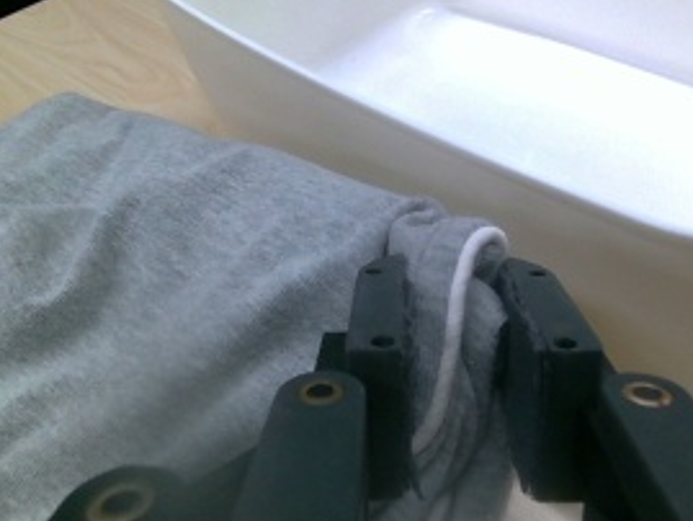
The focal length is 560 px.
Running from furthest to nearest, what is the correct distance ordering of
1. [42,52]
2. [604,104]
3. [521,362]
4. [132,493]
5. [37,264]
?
[42,52], [604,104], [37,264], [521,362], [132,493]

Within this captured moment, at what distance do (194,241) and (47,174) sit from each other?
0.076 m

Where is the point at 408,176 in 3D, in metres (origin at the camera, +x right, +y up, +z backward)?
(0.018, 0.023, -0.156)

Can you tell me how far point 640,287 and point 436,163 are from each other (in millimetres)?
54

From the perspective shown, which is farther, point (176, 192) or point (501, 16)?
point (501, 16)

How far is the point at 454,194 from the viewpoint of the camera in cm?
13.7

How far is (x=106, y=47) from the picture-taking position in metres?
0.412

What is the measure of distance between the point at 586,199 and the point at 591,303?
0.113ft

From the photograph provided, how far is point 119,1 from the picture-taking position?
46.4 cm

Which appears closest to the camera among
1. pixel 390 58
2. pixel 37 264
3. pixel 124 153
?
pixel 37 264

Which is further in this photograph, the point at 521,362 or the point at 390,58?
the point at 390,58

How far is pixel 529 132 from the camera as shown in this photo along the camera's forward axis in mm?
269

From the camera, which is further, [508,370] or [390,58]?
[390,58]

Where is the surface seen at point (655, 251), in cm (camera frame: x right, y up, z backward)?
(6.1, 0.2, -10.4)

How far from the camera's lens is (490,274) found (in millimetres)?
100

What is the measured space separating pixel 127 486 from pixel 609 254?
0.099m

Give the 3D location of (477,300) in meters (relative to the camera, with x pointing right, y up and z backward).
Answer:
(0.022, -0.007, -0.093)

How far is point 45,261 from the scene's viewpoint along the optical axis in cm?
17.0

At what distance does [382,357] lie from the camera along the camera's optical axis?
0.074 meters

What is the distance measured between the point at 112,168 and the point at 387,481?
0.540 ft

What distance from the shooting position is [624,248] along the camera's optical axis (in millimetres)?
110

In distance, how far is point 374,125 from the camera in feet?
0.467
